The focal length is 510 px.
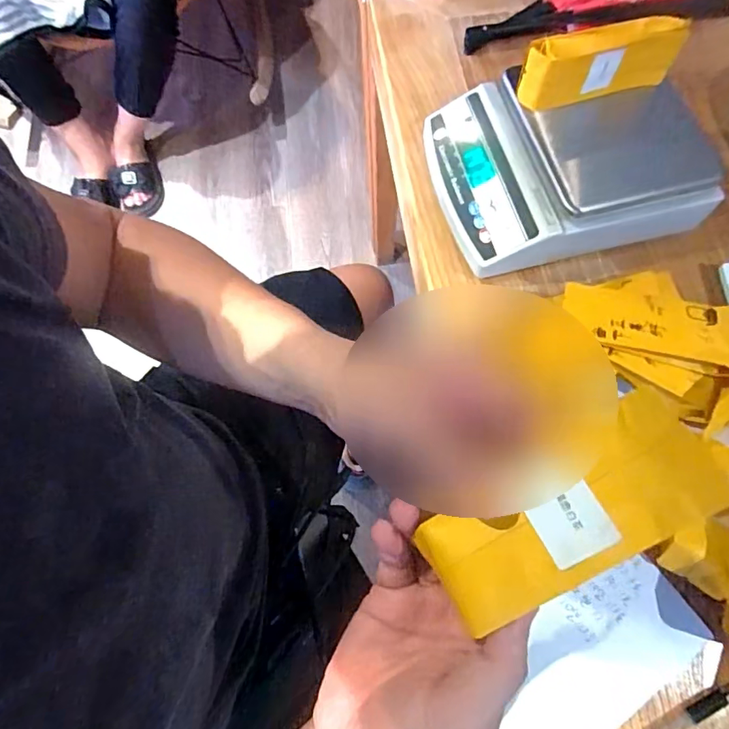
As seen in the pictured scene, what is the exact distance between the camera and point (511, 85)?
479 millimetres

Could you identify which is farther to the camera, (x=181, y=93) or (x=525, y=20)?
(x=181, y=93)

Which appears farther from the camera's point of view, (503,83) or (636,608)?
(503,83)

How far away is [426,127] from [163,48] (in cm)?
85.2

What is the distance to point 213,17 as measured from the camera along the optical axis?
1.28 m

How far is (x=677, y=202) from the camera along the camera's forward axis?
1.481 feet

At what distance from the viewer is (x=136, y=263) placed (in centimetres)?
35.8

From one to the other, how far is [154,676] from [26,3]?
4.170 ft

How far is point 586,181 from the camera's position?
44.5cm

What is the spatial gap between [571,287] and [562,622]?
273mm

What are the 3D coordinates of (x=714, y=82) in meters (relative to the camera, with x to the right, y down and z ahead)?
(0.405, -0.327, 0.567)

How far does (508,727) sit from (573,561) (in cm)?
24.7

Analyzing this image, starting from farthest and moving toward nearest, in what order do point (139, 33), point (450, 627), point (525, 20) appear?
1. point (139, 33)
2. point (525, 20)
3. point (450, 627)

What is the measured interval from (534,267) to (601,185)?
93 mm

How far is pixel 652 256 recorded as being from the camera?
19.95 inches

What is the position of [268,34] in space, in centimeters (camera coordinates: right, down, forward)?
(-28.8, -99.6, 150.4)

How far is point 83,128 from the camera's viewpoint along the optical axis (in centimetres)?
126.3

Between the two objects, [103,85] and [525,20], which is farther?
[103,85]

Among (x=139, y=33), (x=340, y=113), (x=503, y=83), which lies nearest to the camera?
(x=503, y=83)

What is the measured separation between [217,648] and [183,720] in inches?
1.99

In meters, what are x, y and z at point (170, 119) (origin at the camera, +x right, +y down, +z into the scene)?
(-0.566, -0.723, 1.479)

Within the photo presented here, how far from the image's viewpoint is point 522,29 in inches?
23.10

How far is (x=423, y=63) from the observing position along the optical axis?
2.004ft
